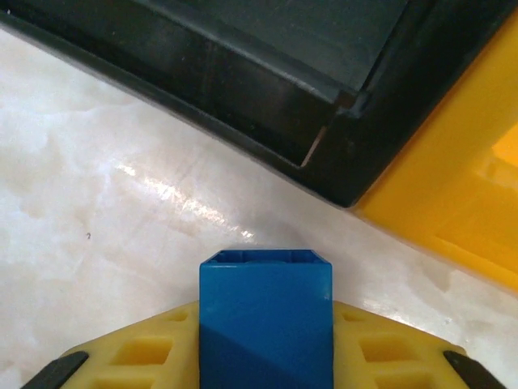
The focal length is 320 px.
- For alignment with the yellow-orange container @ (453,186), would you move the gripper left or right? Answer in a sentence.
- That's right.
- Which way and how far, horizontally and vertically, to line the fingers up with the blue lego @ (265,300) in meters? Roughly is fine. Answer in a sentence.
- The move is 0.00 m to the right and 0.02 m up.
- The black container @ (243,89): how do the jaws need to move on all three axes to get there in meters? Roughly is fine. Reply in plain English.
- 0.00 m to the left, 0.06 m up and 0.01 m forward, gripper frame.
